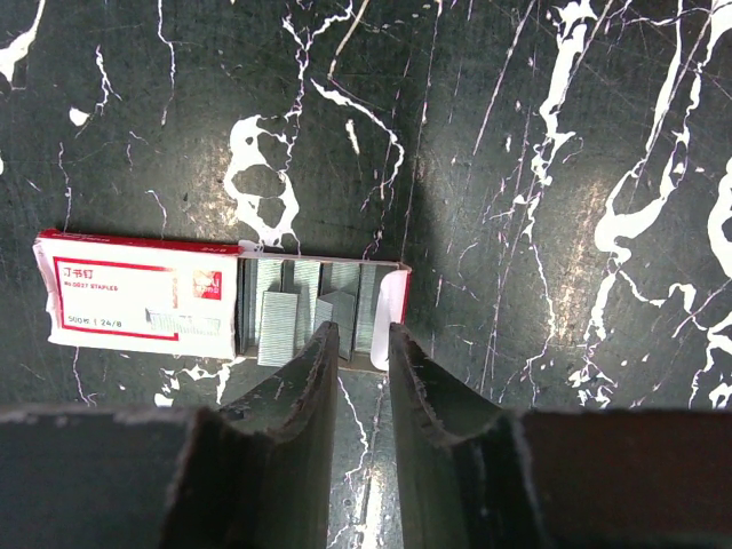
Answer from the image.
(1) Using depth, how far is the red-and-white staple box @ [137, 295] from the spot at [22, 340]? Tell me briefly.
Solution: Somewhere around 2.3in.
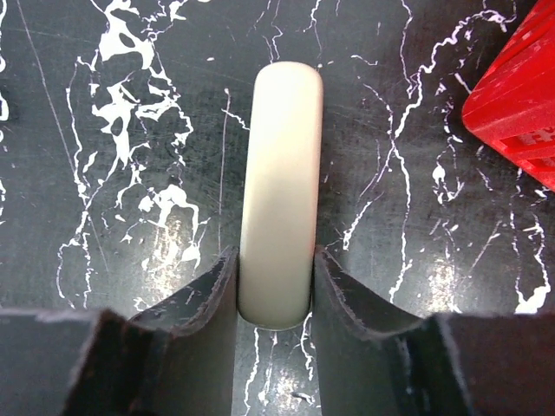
(2) Using depth, how far is the spot at [5, 190] from the spot at [105, 273]? Tell me briefly.
Solution: Somewhere around 2.6in.
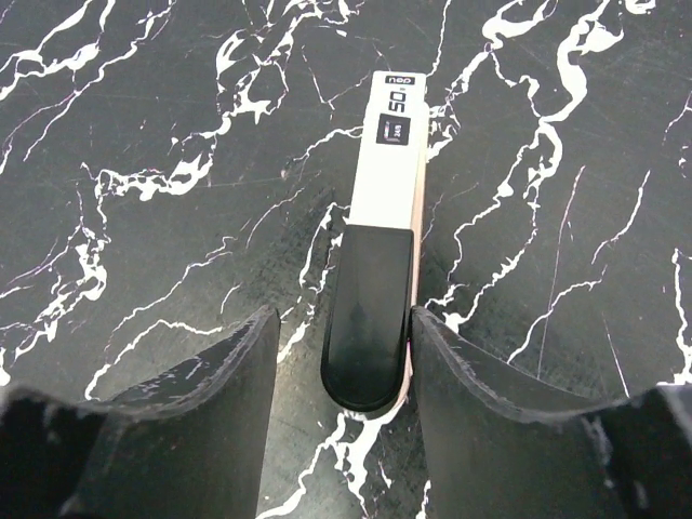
(3) Using depth, how far is the spot at [372, 181] from the stapler @ [373, 292]? Tell me briefly.
Solution: Somewhere around 1.6in.
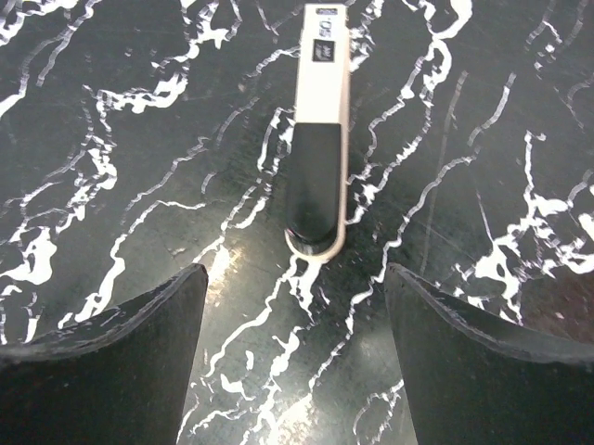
(4) Using depth, how far is the spot at [496, 325] from the stapler @ [318, 130]? Tell me briefly.
Solution: Somewhere around 5.4in.
